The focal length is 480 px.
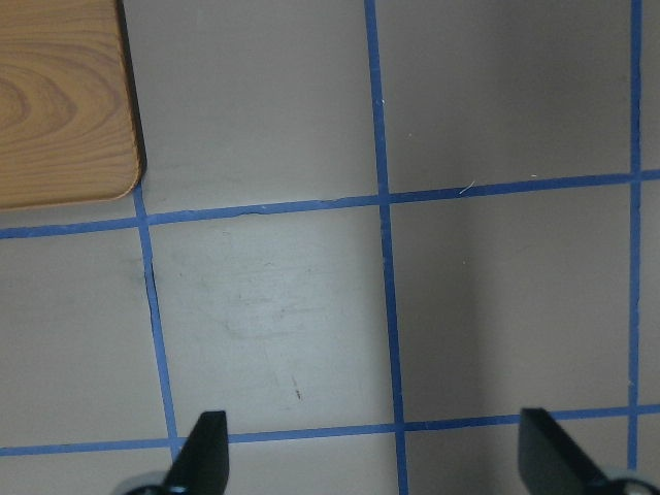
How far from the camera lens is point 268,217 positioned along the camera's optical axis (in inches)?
18.56

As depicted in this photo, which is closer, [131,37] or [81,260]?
[131,37]

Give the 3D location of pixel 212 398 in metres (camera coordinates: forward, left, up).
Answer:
(0.501, 0.128, -0.160)

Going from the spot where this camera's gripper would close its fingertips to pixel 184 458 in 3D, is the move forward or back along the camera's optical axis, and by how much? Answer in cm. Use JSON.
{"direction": "back", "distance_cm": 4.3}

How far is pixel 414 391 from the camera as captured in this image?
1.620ft

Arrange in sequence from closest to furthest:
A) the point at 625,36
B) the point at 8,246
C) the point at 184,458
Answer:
the point at 184,458 → the point at 625,36 → the point at 8,246

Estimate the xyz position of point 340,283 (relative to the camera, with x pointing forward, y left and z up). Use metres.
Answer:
(0.479, -0.006, -0.037)

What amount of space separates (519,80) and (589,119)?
76 millimetres

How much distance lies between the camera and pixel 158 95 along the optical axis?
1.498ft

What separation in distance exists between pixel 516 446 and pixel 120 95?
1.746 ft

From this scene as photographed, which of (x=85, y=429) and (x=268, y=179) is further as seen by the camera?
(x=85, y=429)

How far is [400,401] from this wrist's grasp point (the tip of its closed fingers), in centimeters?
35.6

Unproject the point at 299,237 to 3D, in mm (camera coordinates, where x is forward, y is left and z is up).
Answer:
(473, 35, 9)

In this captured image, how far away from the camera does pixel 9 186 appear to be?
471 millimetres

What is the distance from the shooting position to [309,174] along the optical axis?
464 mm

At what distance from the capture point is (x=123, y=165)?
464 mm

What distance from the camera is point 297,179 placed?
0.465 meters

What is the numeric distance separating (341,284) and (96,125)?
284 mm

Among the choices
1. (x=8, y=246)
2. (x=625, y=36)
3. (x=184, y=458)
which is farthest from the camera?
(x=8, y=246)

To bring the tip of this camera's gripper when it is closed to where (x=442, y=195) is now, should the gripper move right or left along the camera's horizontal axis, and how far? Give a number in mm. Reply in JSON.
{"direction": "right", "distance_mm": 93}

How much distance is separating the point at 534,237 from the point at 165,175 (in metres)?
0.367

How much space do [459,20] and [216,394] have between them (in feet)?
1.444

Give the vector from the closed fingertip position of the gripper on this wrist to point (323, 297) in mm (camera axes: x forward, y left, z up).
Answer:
(321, 23, 7)

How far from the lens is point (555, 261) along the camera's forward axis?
18.49 inches

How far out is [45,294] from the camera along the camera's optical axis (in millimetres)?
490

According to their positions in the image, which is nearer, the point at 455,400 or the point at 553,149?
the point at 553,149

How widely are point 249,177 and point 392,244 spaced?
6.12 inches
